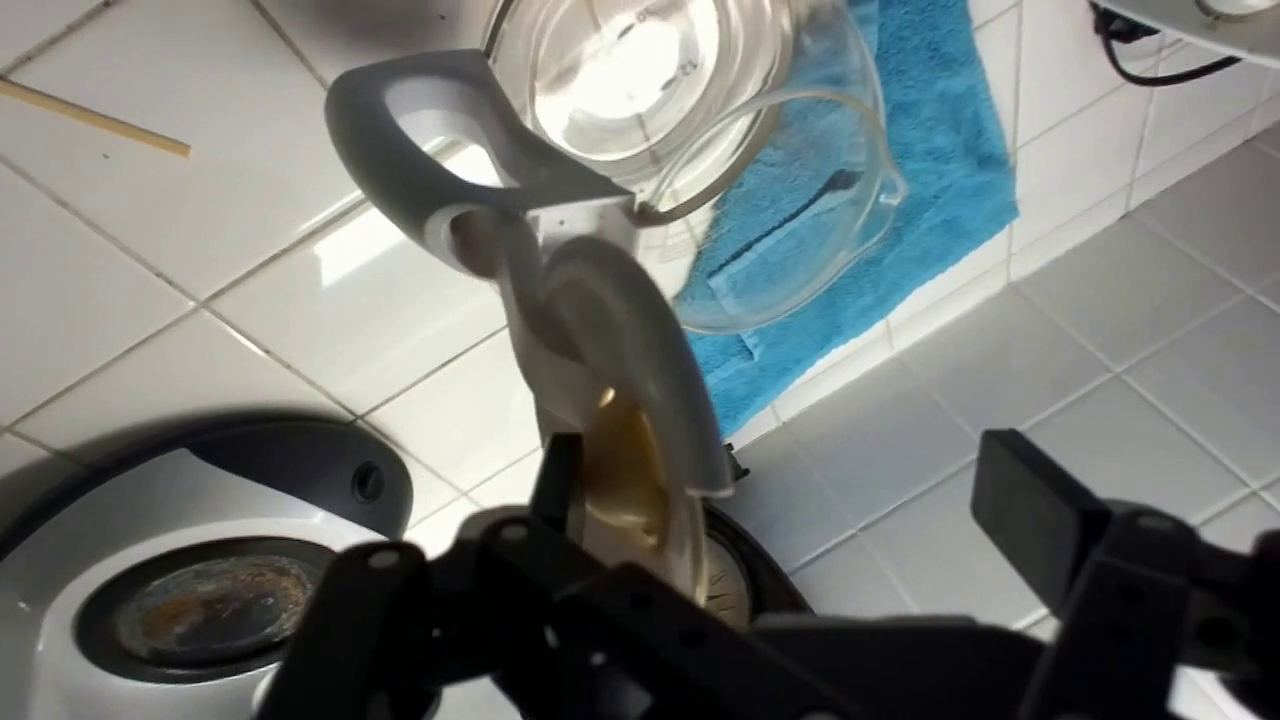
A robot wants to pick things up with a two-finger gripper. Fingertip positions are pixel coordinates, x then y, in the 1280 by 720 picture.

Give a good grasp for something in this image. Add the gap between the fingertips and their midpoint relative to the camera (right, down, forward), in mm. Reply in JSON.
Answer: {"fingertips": [[444, 143], [529, 253]], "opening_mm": 48, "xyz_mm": [-47, -49, 221]}

